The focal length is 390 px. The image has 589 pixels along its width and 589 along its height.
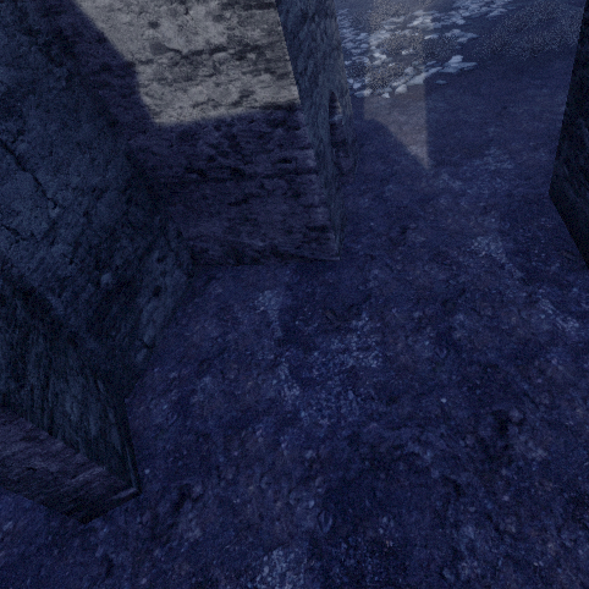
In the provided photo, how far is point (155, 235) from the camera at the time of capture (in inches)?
230

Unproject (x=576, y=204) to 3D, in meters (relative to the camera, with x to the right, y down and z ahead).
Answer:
(3.79, -1.21, 4.90)

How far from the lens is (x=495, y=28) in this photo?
11.9 m

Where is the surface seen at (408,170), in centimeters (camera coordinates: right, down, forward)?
(227, -247, 740)

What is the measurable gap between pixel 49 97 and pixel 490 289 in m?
5.66

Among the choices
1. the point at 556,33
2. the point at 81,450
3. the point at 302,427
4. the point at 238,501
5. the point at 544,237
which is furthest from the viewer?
the point at 556,33

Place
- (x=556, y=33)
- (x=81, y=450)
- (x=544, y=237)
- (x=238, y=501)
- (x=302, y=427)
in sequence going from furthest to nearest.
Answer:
(x=556, y=33) > (x=544, y=237) > (x=302, y=427) > (x=238, y=501) > (x=81, y=450)

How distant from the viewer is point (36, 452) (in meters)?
3.50

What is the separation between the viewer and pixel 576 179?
479 cm

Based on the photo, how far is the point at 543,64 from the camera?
30.2ft

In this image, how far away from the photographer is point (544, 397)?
3924 millimetres

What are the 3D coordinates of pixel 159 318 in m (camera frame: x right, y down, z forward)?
(-1.95, 0.32, 5.94)

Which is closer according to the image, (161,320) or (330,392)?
(330,392)

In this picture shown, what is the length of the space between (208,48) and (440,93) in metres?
7.60

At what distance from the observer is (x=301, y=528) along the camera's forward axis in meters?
3.81

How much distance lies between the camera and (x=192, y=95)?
15.0 ft

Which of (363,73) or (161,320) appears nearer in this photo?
(161,320)

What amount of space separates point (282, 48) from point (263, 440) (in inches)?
167

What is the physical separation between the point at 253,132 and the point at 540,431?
4.54 m

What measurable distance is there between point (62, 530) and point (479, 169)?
25.7ft

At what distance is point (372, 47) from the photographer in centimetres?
1357

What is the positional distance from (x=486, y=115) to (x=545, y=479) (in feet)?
24.9

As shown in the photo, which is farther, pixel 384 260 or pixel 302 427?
pixel 384 260
